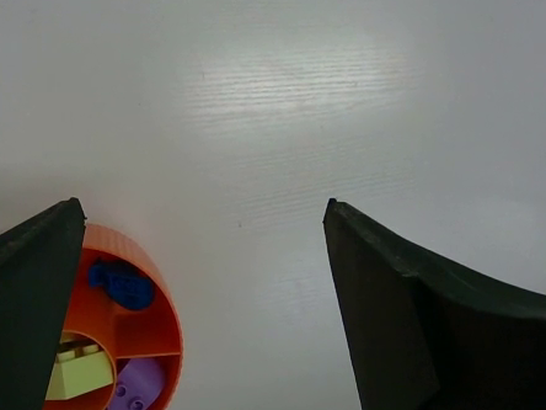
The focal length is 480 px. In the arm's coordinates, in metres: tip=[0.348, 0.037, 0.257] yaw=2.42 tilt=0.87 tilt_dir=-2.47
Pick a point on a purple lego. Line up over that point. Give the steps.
Purple lego: pixel (140, 379)
Going straight down, the gripper lands at: (152, 170)
Error right in the image ≈ -0.015 m
Error up in the image ≈ -0.133 m
Image right, in the arm's axes = (cos(yaw), sin(yaw)) = (cos(2.42), sin(2.42)) = (-0.751, 0.661)
Image up, in the arm's axes = (-sin(yaw), cos(yaw)) = (-0.661, -0.751)
Move = error right × image right + error up × image up = -0.015 × (-0.751, 0.661) + (-0.133) × (-0.661, -0.751) = (0.099, 0.090) m
Goal = tip + move = (0.348, 0.037) + (0.099, 0.090) = (0.447, 0.127) m
Length of the move = √(0.099² + 0.090²) = 0.134 m
Lined up before the move (within 0.02 m)? 0.134 ≥ 0.02, so no
